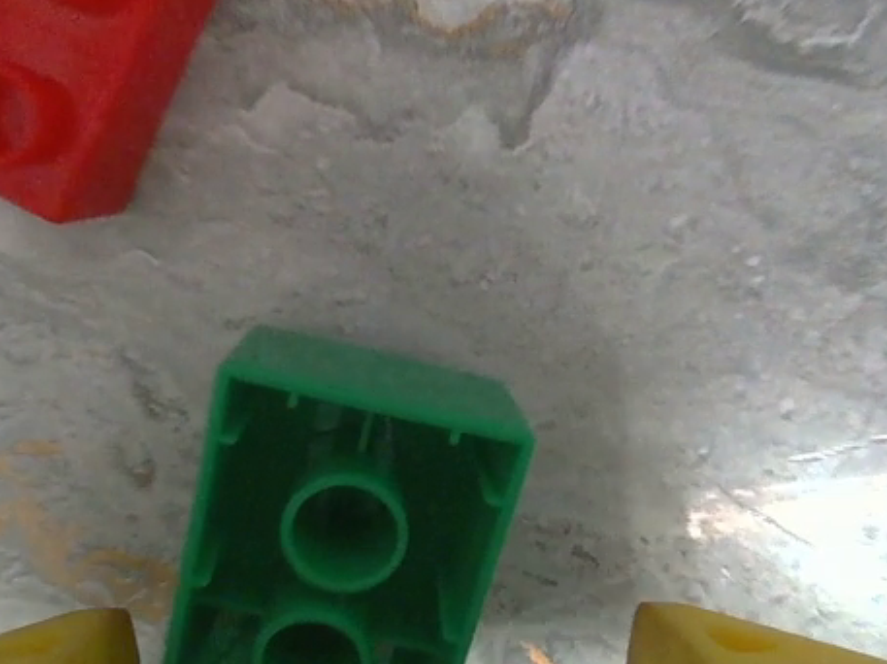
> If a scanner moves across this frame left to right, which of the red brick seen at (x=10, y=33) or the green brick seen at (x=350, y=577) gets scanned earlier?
The red brick.
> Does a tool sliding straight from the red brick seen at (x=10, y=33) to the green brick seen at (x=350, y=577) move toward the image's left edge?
No.
